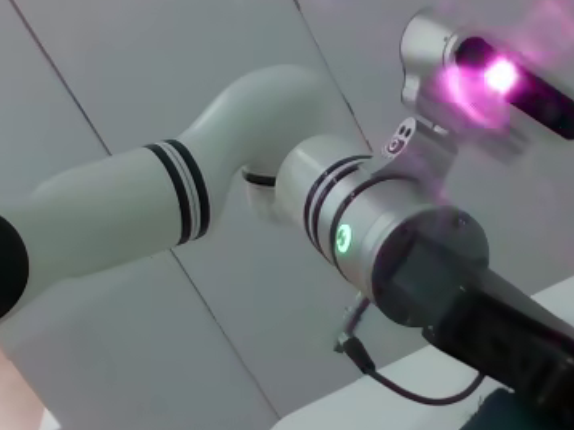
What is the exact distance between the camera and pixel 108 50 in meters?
1.470

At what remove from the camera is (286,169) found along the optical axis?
532mm

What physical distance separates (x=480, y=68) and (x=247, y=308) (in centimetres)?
124.0

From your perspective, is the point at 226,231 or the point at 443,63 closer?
the point at 443,63

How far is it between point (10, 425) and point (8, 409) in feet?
0.383

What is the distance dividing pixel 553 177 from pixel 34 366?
0.933 metres

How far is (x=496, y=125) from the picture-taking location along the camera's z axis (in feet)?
1.494

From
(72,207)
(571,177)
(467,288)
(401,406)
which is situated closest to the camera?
(467,288)

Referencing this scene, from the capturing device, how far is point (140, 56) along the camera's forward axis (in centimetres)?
147.3

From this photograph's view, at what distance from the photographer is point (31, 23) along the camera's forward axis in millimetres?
1458

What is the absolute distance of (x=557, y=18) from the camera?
1.434m

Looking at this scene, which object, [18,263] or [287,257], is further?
[287,257]

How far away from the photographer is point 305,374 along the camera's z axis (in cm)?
168.9

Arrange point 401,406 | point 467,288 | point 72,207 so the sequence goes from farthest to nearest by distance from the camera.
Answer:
point 401,406
point 72,207
point 467,288

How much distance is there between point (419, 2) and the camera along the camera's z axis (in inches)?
56.35

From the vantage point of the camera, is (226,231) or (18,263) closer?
(18,263)

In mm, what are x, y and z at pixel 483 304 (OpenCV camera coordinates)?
(80, 36, 398)

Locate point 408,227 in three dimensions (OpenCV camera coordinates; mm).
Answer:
(54, 5, 433)

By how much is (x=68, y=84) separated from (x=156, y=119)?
0.142 metres

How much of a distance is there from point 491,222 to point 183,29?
56.7cm

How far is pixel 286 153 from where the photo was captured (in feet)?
1.826

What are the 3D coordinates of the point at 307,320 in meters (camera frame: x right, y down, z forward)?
(0.034, 0.179, 1.645)

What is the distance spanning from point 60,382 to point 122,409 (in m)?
0.122
